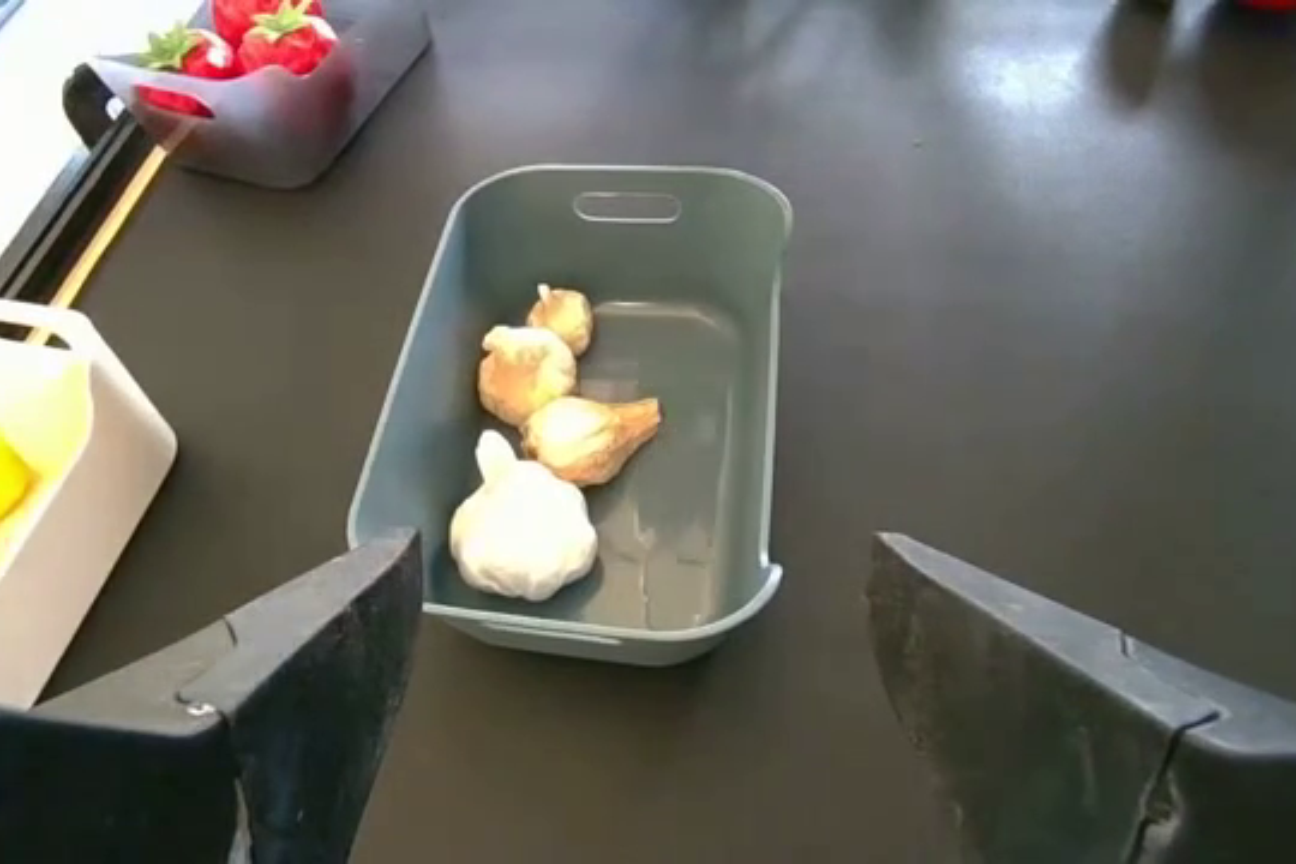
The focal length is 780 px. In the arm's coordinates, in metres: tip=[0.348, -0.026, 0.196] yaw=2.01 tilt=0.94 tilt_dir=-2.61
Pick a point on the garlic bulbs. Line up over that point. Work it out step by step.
Garlic bulbs: at (524, 534)
Spot straight below the gripper: (667, 808)
Error right in the picture ≈ -0.047 m
Error up in the picture ≈ 0.092 m
Picture right, in the arm's axes = (cos(yaw), sin(yaw)) = (cos(2.01), sin(2.01)) = (-0.425, 0.905)
Picture up, in the arm's axes = (-sin(yaw), cos(yaw)) = (-0.905, -0.425)
Move = error right × picture right + error up × picture up = -0.047 × (-0.425, 0.905) + 0.092 × (-0.905, -0.425) = (-0.063, -0.082) m
New position = tip + move = (0.348, -0.026) + (-0.063, -0.082) = (0.285, -0.108) m
Length of the move = √((-0.063)² + (-0.082)²) = 0.103 m
Lined up before moving (within 0.02 m)? 0.103 ≥ 0.02, so no
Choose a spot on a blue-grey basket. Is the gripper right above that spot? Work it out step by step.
Blue-grey basket: at (728, 361)
Spot straight below the gripper: (667, 808)
Error right in the picture ≈ 0.041 m
Error up in the picture ≈ 0.192 m
Picture right, in the arm's axes = (cos(yaw), sin(yaw)) = (cos(2.01), sin(2.01)) = (-0.425, 0.905)
Picture up, in the arm's axes = (-sin(yaw), cos(yaw)) = (-0.905, -0.425)
Move = error right × picture right + error up × picture up = 0.041 × (-0.425, 0.905) + 0.192 × (-0.905, -0.425) = (-0.191, -0.044) m
New position = tip + move = (0.348, -0.026) + (-0.191, -0.044) = (0.157, -0.070) m
Length of the move = √((-0.191)² + (-0.044)²) = 0.196 m
Lined up (within 0.02 m)? 0.196 ≥ 0.02, so no
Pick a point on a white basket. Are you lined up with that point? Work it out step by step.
White basket: at (109, 445)
Spot straight below the gripper: (667, 808)
Error right in the picture ≈ -0.233 m
Error up in the picture ≈ 0.141 m
Picture right, in the arm's axes = (cos(yaw), sin(yaw)) = (cos(2.01), sin(2.01)) = (-0.425, 0.905)
Picture up, in the arm's axes = (-sin(yaw), cos(yaw)) = (-0.905, -0.425)
Move = error right × picture right + error up × picture up = -0.233 × (-0.425, 0.905) + 0.141 × (-0.905, -0.425) = (-0.029, -0.271) m
New position = tip + move = (0.348, -0.026) + (-0.029, -0.271) = (0.319, -0.297) m
Length of the move = √((-0.029)² + (-0.271)²) = 0.273 m
Lined up (within 0.02 m)? 0.273 ≥ 0.02, so no
